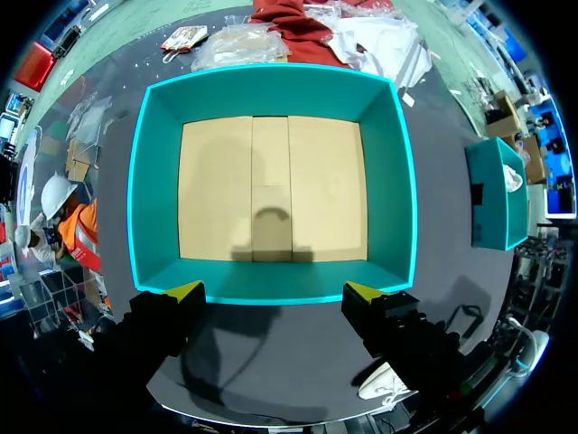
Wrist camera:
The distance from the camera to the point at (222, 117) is 0.316 m.
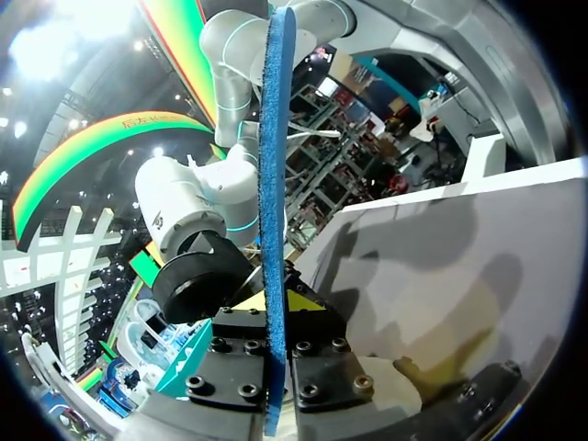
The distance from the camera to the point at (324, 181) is 2.368 m.
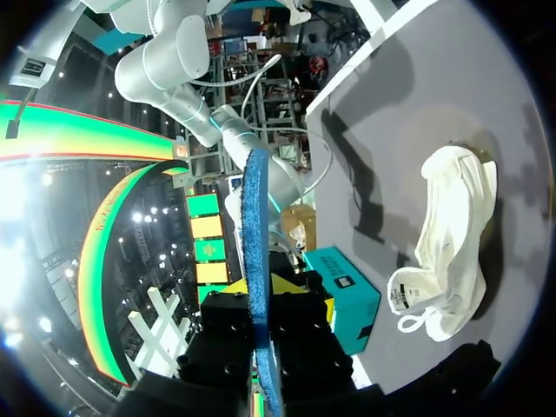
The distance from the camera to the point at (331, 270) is 0.567 m.
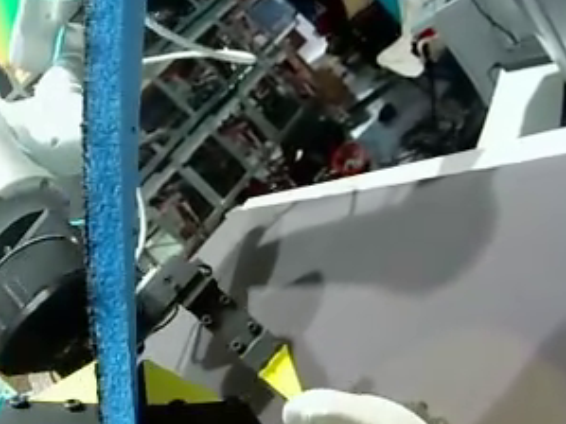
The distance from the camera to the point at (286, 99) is 2.653 m.
